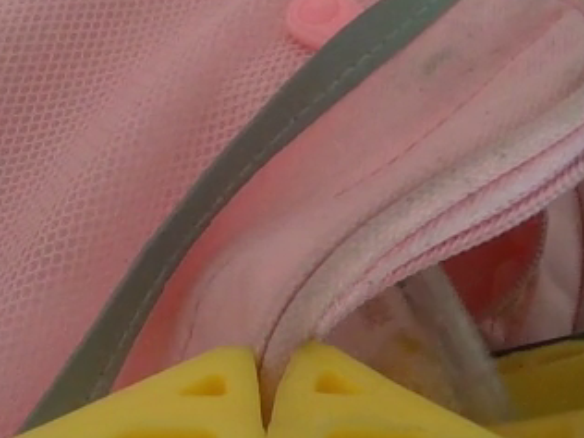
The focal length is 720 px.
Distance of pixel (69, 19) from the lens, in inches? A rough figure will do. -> 6 inches
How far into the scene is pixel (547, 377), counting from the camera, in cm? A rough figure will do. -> 16 centimeters
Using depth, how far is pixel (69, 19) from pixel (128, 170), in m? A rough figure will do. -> 0.04 meters
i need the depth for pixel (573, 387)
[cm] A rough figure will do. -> 16 centimeters
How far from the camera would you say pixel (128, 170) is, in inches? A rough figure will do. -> 6 inches
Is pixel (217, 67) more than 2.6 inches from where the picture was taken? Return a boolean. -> true
